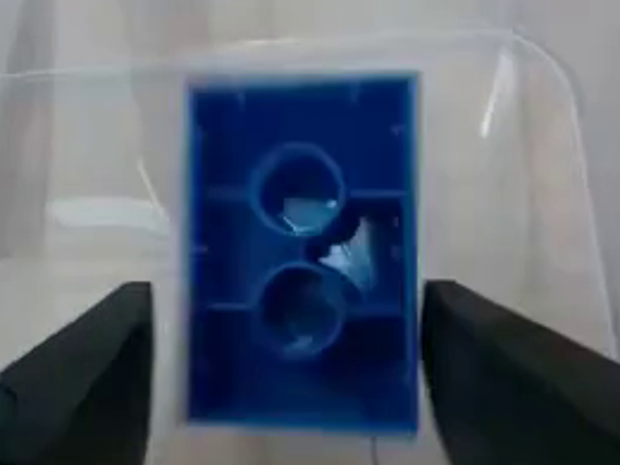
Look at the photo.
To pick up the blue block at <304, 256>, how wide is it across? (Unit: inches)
~1.3 inches
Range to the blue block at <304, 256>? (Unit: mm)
~111 millimeters
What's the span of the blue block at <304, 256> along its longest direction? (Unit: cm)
~5.0 centimeters
